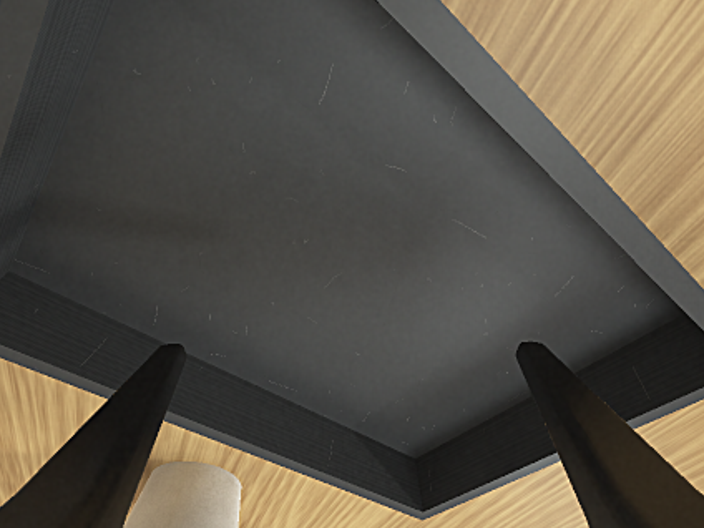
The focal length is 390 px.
Question: Please tell me the depth of the tray @ (301,216) as seen from the camera. Reply in plain English.
Answer: Close to 123 millimetres.

Question: Please tell me the depth of the spot at pixel (696,389) as seen from the camera. Reply in plain English.
Answer: Close to 137 millimetres.

Question: Please tell me the depth of the spot at pixel (92,128) as seen from the camera. Reply in plain English.
Answer: Close to 105 millimetres.

Question: Please tell me the depth of the spot at pixel (636,180) as seen from the camera. Reply in plain English.
Answer: Close to 121 millimetres.

Question: Please tell me the depth of the spot at pixel (495,400) as seen from the camera. Reply in plain English.
Answer: Close to 184 millimetres.

Question: Please tell me the depth of the spot at pixel (553,326) as seen from the camera. Reply in plain English.
Answer: Close to 154 millimetres.

Question: Which is at less depth: the spot at pixel (276,0) or the spot at pixel (170,507)? Reply in plain English.
Answer: Pretty sure it's the spot at pixel (276,0).

Question: How far apart are the tray @ (301,216) and the spot at pixel (553,326) in real space, point to point? Reply in plain English.
Answer: Estimated: 107 millimetres.

